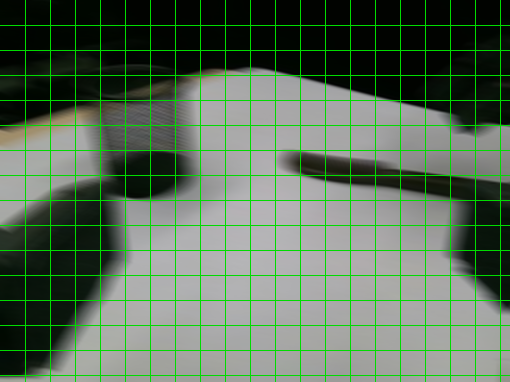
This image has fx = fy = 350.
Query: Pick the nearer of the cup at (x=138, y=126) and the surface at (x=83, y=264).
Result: the surface at (x=83, y=264)
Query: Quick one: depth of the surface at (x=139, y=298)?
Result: 232 millimeters
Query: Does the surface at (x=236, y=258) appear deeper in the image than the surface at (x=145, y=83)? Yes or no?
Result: no
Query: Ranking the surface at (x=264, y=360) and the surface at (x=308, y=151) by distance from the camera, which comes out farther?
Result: the surface at (x=308, y=151)
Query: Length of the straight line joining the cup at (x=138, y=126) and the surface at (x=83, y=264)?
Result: 226 millimeters
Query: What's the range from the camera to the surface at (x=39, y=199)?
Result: 319 millimeters
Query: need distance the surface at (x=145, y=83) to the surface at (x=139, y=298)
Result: 206 millimeters
